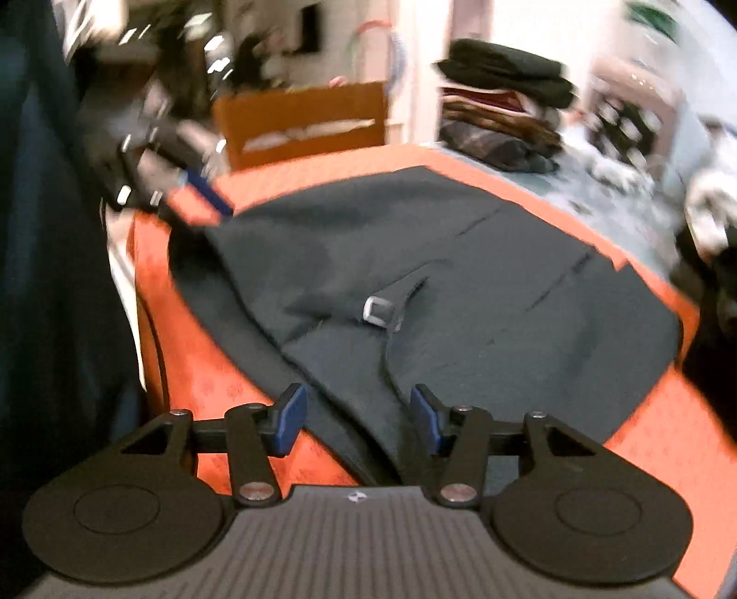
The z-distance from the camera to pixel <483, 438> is 3.0 in.
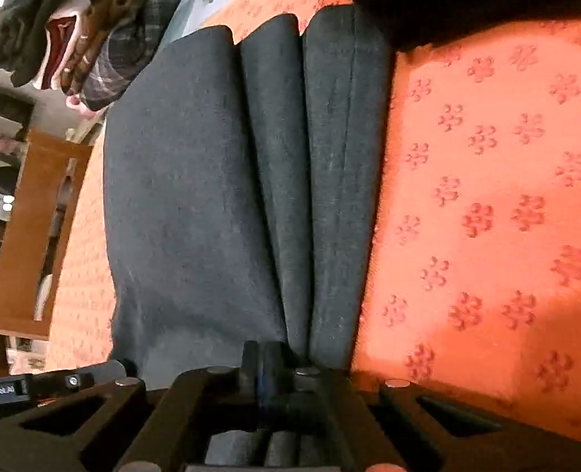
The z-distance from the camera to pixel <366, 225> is 5.8 in.
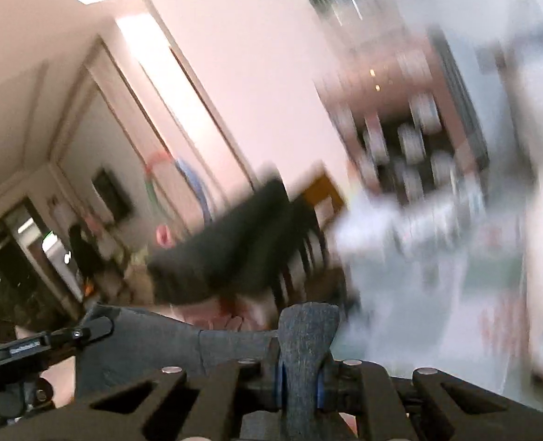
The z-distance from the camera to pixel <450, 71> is 23.0 in.
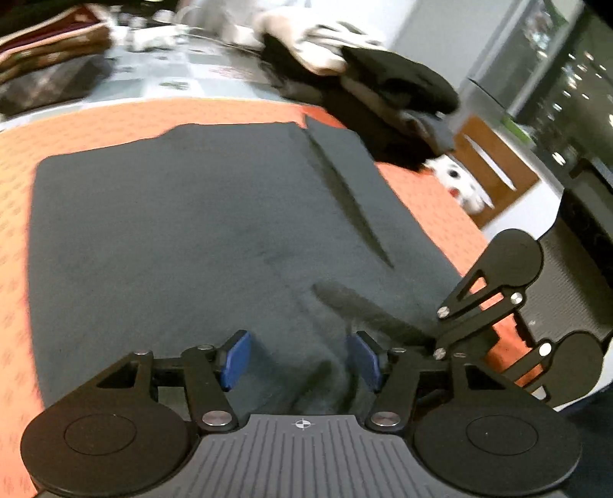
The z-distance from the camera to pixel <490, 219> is 34.9 in.
